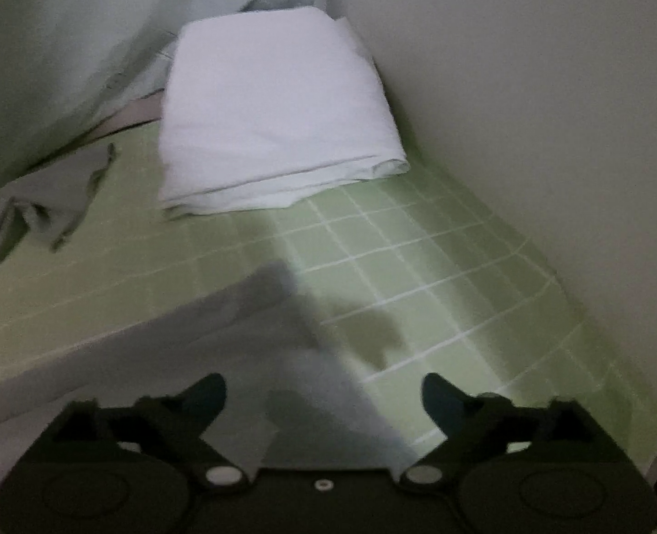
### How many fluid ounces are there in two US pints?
Two US pints equal 32 US fluid ounces.

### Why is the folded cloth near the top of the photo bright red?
It isn't red; the folded cloth is white.

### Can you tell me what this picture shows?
A black gripper is held over a green surface with a pale grid pattern, where a folded white cloth and some grey fabric lie beside a plain wall.

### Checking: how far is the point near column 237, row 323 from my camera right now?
207 mm

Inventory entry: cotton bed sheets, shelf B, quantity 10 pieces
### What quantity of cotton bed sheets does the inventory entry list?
10 pieces

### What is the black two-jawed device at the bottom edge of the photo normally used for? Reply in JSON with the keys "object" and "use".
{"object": "gripper", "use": "grasping and holding objects"}

